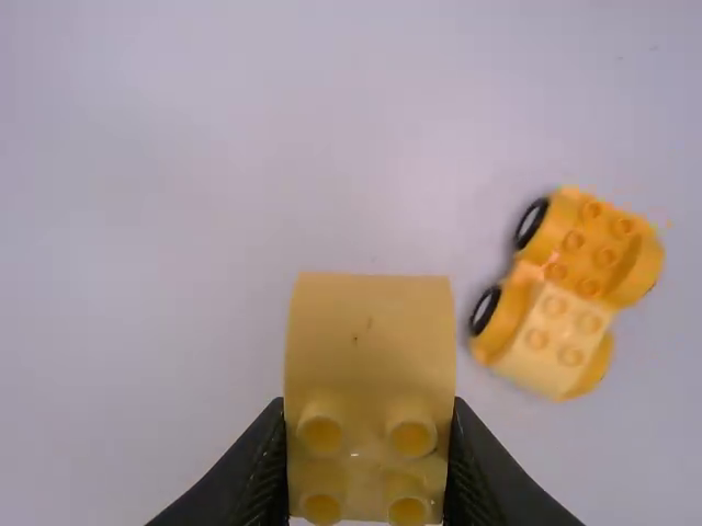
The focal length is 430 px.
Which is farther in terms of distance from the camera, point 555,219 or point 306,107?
point 306,107

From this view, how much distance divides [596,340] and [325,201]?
14.7 cm

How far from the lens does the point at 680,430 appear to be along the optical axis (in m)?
0.217

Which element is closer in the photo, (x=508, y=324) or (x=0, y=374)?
(x=508, y=324)

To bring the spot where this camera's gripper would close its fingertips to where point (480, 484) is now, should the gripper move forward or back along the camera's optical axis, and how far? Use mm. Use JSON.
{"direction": "back", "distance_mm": 33}

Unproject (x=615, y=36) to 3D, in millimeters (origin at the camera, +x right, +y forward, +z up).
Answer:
(130, 215, 117)

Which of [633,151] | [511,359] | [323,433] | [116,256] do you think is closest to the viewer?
[323,433]

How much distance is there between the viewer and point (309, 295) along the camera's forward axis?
0.295 ft

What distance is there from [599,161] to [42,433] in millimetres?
346

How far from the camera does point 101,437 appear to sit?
246 mm

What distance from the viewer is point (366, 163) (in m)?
0.228

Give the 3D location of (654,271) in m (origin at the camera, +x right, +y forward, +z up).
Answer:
(0.129, 0.186, -0.002)

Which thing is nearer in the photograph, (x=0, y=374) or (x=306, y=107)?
(x=306, y=107)

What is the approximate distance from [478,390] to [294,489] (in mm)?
162

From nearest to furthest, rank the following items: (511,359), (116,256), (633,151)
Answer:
(511,359) → (633,151) → (116,256)

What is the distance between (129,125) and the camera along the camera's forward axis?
0.787 feet

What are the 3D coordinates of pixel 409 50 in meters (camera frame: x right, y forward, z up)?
(0.026, 0.224, 0.114)

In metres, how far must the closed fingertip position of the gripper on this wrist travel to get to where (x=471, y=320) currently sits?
0.138

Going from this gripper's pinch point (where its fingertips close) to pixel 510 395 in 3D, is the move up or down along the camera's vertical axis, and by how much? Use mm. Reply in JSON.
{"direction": "down", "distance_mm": 33}

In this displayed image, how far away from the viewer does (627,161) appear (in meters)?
0.216

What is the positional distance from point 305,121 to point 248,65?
45 millimetres

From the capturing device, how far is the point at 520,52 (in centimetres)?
21.9

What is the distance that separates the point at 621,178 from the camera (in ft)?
0.710

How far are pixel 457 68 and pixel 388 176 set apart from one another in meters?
0.067

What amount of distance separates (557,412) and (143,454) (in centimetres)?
23.1

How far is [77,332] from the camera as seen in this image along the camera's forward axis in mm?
246

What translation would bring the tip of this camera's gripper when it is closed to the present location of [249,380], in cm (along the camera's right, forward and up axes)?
(-6.2, 14.2, -2.8)
